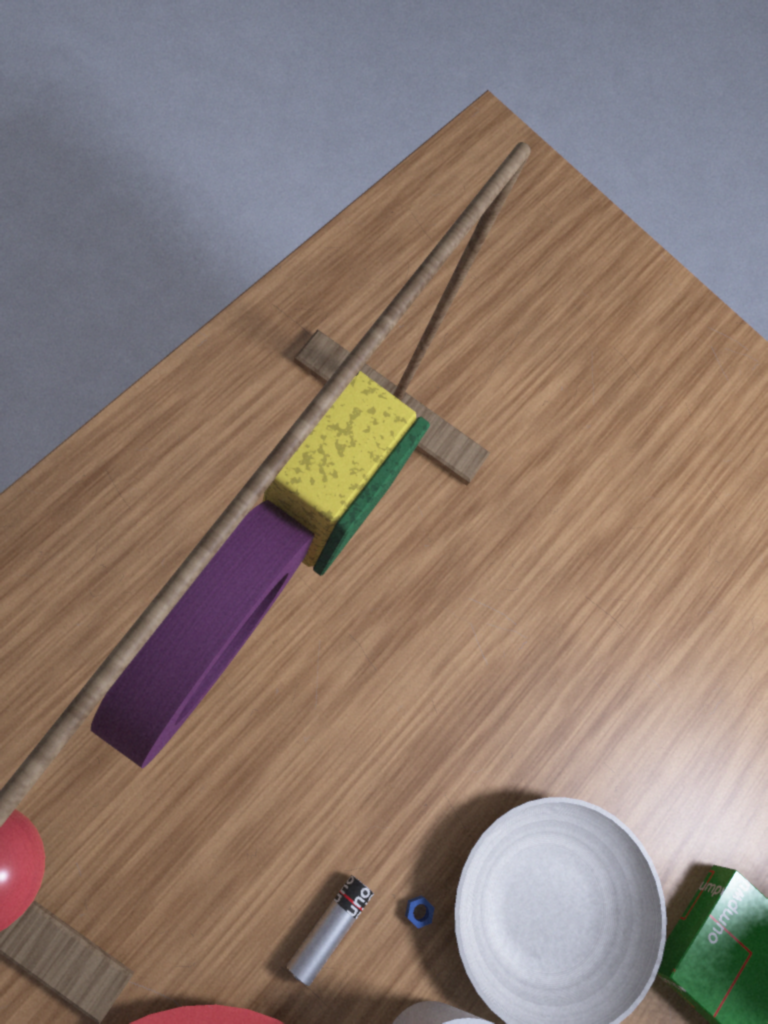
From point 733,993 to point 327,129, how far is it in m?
1.659

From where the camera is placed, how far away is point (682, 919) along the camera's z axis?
0.570 meters

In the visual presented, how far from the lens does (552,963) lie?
1.794ft

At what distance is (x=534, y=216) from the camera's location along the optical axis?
709 mm

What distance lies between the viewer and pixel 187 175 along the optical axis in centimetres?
164.3

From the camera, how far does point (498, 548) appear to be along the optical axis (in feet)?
2.041

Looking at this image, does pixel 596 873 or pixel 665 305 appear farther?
pixel 665 305

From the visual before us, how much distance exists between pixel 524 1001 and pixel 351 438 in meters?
0.406

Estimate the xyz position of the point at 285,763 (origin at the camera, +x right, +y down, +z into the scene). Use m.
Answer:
(-0.065, 0.166, 0.553)

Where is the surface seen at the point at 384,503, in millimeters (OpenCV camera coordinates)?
(0, -6, 615)

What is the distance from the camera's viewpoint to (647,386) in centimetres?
68.5

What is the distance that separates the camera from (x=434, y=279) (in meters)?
0.674

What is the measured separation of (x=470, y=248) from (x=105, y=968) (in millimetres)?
457

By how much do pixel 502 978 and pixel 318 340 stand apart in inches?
17.80

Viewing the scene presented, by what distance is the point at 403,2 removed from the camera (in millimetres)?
1862

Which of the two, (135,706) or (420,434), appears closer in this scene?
(135,706)

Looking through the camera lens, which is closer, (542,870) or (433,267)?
(433,267)
